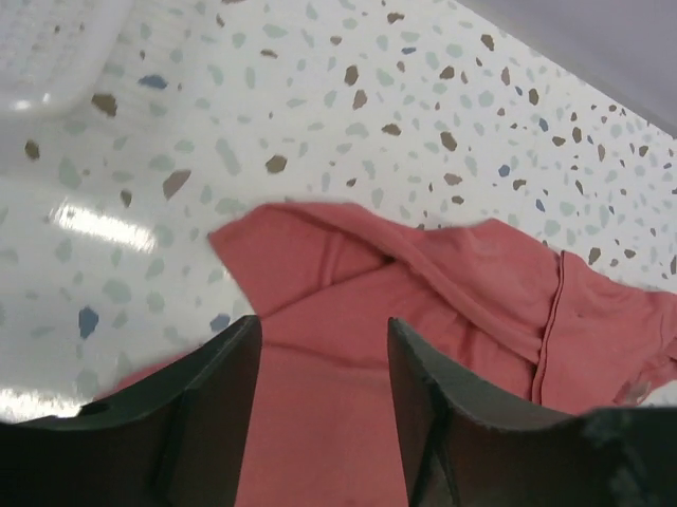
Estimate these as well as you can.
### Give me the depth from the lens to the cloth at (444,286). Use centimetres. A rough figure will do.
38

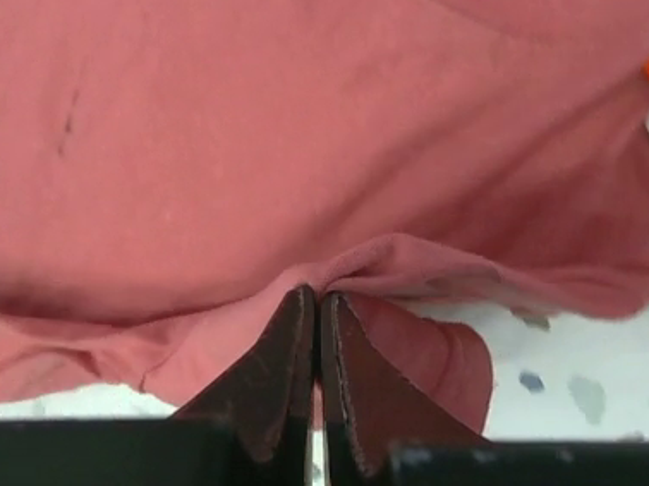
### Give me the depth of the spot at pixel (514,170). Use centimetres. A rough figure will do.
24

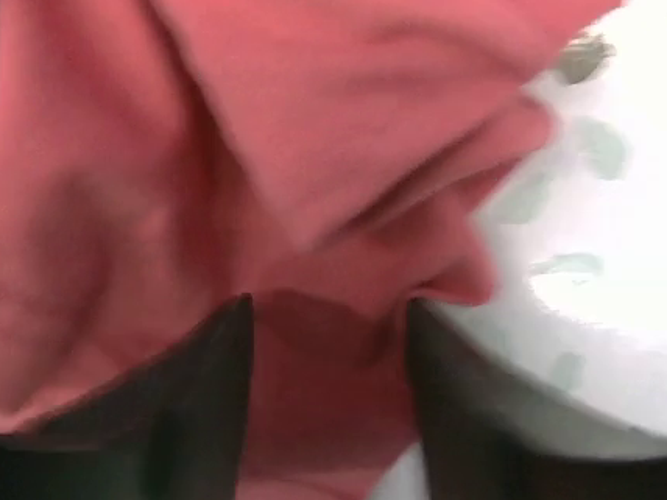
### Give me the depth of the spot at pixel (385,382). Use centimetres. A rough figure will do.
15

